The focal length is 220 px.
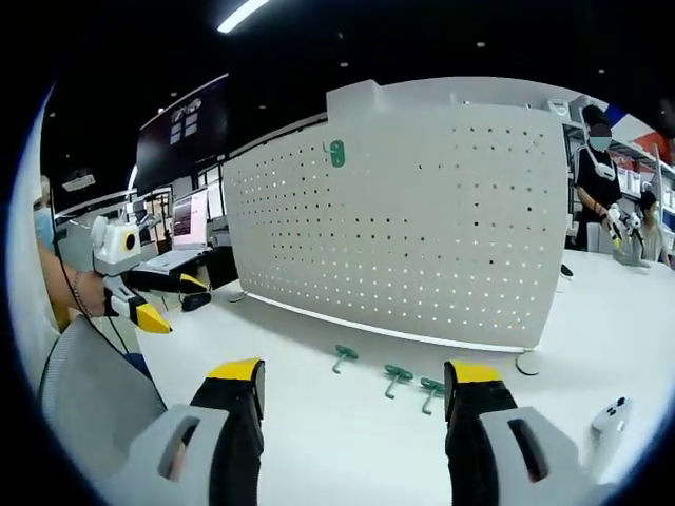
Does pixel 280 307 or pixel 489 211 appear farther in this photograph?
pixel 280 307

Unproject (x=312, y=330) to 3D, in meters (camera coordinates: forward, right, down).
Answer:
(0.416, -0.073, 0.140)

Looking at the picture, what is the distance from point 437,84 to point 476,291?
293.0 centimetres

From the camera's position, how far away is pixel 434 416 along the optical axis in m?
0.204

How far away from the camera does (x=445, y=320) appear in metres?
0.325

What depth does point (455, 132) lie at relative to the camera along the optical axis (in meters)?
0.239

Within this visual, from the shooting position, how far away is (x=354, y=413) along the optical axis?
227mm

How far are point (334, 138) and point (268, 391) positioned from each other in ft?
1.316

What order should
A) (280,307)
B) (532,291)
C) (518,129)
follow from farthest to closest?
1. (280,307)
2. (532,291)
3. (518,129)

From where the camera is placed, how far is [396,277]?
1.139 feet

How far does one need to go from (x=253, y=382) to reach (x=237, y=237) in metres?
0.537

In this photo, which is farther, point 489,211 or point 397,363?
point 397,363

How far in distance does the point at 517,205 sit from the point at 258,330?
1.649 feet

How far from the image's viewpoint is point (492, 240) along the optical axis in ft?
0.848

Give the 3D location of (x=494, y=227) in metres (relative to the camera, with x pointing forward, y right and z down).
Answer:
(0.252, 0.192, -0.042)

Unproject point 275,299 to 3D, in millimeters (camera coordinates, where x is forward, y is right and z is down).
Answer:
(524, -184, 102)

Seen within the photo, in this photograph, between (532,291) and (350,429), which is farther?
(532,291)

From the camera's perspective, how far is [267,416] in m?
0.217

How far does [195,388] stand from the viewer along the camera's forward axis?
0.802ft

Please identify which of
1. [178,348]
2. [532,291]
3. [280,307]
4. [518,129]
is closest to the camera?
[518,129]

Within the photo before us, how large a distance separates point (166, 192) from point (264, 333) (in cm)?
442.5

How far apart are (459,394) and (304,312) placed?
449mm

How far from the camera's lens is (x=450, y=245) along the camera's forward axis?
290 millimetres
